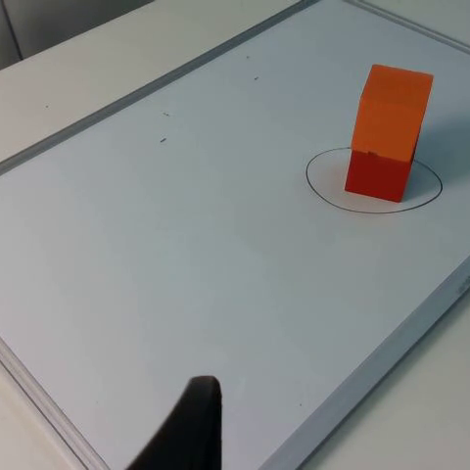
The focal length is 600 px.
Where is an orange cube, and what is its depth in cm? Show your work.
Location: (393, 110)
Edges: (370, 196), (402, 69)
Apparent size = sqrt((402 - 370)^2 + (196 - 69)^2) = 131 px
Physical size ≈ 11.0 cm
Depth = focal length * physical size / apparent size = 600 * 11.0 / 131 = 50.4 cm
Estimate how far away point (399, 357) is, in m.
0.432
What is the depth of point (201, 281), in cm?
48.1
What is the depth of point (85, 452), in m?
0.393
